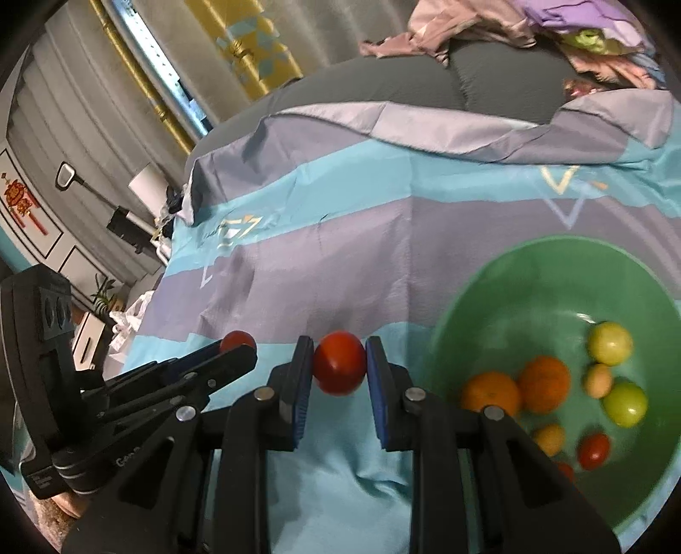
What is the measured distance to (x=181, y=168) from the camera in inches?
41.05

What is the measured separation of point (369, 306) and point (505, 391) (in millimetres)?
154

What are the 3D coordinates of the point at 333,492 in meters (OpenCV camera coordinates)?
(-0.006, 0.153, 0.141)

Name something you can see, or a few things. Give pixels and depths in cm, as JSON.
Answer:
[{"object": "green bowl", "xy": [511, 290], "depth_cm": 16.5}]

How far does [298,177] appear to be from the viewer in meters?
0.529

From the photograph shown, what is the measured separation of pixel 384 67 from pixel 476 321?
50.3 centimetres

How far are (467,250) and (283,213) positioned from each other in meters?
0.339

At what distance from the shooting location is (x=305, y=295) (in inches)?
12.52

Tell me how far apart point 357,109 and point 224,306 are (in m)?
0.413

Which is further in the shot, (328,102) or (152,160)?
(152,160)

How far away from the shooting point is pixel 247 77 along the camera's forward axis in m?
0.726

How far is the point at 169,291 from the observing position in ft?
1.629

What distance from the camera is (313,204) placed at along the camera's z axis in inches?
17.35

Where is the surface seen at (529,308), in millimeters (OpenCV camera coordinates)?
(154, 25, 172)

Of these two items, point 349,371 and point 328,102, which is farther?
point 328,102

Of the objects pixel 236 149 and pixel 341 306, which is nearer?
pixel 341 306

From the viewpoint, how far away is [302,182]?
1.694 ft

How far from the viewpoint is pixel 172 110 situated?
2.483 ft
